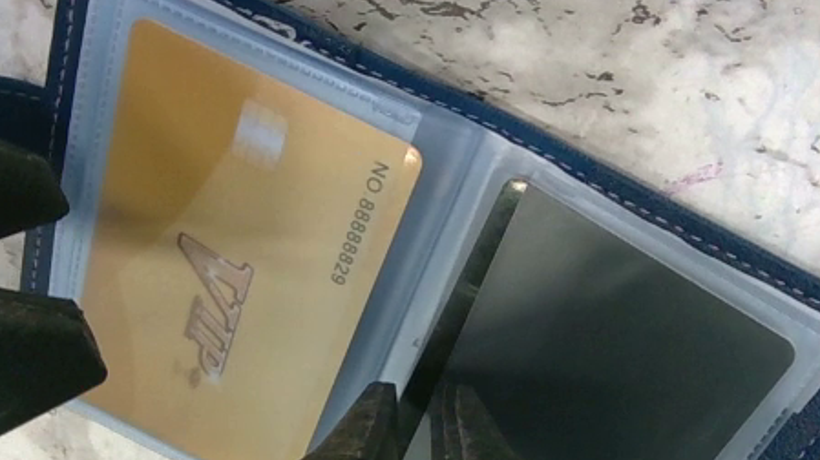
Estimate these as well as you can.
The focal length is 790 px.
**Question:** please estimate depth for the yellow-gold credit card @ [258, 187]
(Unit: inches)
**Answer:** I'd estimate 5.5 inches.

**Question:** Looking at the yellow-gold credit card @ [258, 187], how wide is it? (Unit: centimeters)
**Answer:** 5.4 centimeters wide.

